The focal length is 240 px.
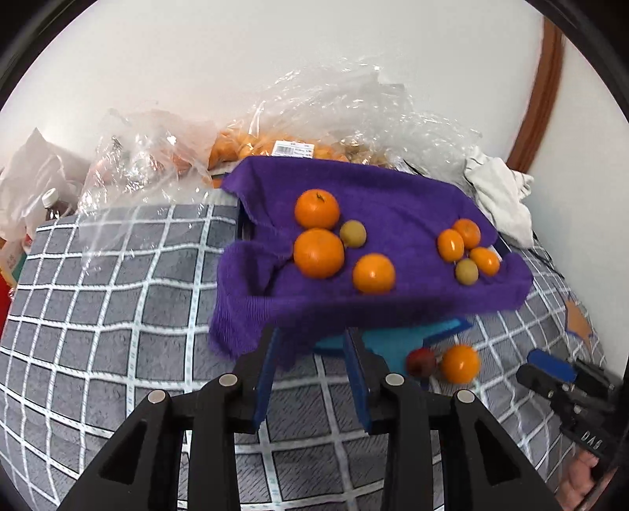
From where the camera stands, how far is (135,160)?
0.204m

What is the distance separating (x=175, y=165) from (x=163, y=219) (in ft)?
0.232

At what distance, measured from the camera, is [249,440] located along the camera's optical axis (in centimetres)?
10.8

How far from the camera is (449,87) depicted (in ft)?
1.091

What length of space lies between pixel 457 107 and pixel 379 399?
0.592 metres

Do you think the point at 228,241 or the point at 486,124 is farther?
the point at 486,124

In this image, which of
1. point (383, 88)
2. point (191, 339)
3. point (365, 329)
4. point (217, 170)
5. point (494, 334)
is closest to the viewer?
point (191, 339)

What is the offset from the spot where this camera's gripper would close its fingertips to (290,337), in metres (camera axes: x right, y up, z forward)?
(-0.012, -0.004, 0.009)

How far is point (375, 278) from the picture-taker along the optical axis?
0.566 feet

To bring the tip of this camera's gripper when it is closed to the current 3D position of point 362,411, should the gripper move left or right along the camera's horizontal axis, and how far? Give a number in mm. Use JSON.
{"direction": "right", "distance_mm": 18}

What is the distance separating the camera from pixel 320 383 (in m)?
0.140

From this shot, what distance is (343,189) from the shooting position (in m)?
0.291

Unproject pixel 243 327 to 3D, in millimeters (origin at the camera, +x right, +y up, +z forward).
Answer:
(-38, -31, 134)

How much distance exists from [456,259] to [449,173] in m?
0.284

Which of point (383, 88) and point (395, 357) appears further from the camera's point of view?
point (383, 88)

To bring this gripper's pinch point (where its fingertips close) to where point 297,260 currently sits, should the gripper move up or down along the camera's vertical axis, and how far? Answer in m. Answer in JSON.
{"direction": "up", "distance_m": 0.044}

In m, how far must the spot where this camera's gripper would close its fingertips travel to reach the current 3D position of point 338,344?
0.039

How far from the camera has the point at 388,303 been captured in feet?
0.498

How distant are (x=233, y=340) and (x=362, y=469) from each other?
4.41 inches

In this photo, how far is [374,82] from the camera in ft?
1.055

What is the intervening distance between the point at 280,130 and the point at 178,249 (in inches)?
9.71

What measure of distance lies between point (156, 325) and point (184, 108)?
372mm

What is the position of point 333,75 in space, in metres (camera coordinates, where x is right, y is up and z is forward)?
(0.038, 0.324, 0.298)

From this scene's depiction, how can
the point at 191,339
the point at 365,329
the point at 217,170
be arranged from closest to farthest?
the point at 191,339 < the point at 365,329 < the point at 217,170

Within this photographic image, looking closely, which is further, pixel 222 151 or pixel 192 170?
pixel 222 151

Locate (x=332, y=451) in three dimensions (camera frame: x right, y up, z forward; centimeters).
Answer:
(1.3, -10.2, 11.0)

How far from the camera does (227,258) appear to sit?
0.149 meters
